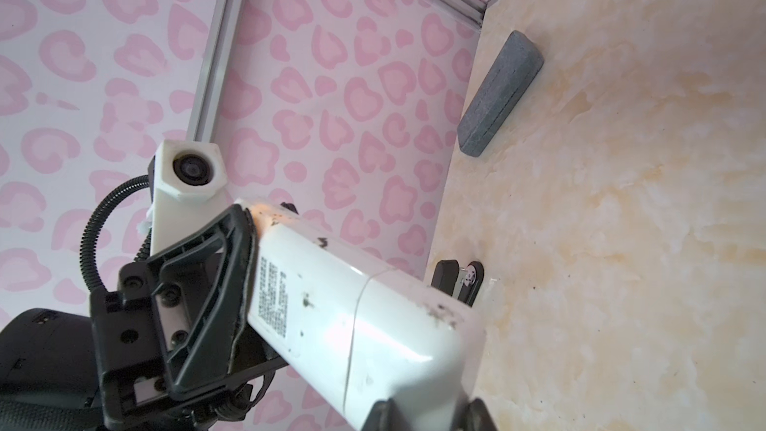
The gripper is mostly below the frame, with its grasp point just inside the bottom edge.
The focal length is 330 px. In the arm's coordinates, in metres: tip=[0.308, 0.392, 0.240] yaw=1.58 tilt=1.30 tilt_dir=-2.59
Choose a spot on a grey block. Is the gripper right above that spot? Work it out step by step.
Grey block: at (518, 62)
Where the gripper would land: (422, 419)
Offset right in the picture ~ -0.089 m, after correcting for the viewing angle (in raw pixels, the point is right of the landing spot)
Offset up in the picture ~ 0.380 m
Picture right, in the arm's axes = (cos(yaw), sin(yaw)) = (cos(1.58), sin(1.58)) = (-0.009, 1.000)
Picture up, in the arm's axes = (-sin(yaw), cos(yaw)) = (-1.000, -0.009)
Move = offset right * picture right + offset up * picture up = -0.089 * (-0.009, 1.000) + 0.380 * (-1.000, -0.009) = (-0.379, -0.092) m
Target = tip + move = (0.308, 0.392) + (-0.379, -0.092) = (-0.071, 0.300) m
Distance to move = sqrt((-0.379)**2 + (-0.092)**2) = 0.390 m
Lined up (within 0.02 m)? 0.390 >= 0.02, so no
